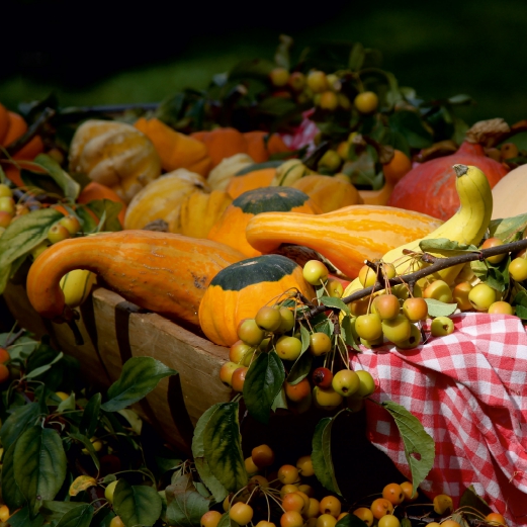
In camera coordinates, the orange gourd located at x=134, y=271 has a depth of 1.056 m.
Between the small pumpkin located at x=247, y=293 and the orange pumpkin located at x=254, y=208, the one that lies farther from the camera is the orange pumpkin.
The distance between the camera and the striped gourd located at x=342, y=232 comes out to 1.070 m.
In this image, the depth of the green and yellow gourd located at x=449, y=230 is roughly 1.021 m.
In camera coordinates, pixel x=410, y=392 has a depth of 0.956 m.
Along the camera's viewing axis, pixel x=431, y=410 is 0.968 m out.
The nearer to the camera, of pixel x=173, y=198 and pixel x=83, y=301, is pixel x=83, y=301.
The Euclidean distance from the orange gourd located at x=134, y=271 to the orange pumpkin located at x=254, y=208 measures 0.150 m.
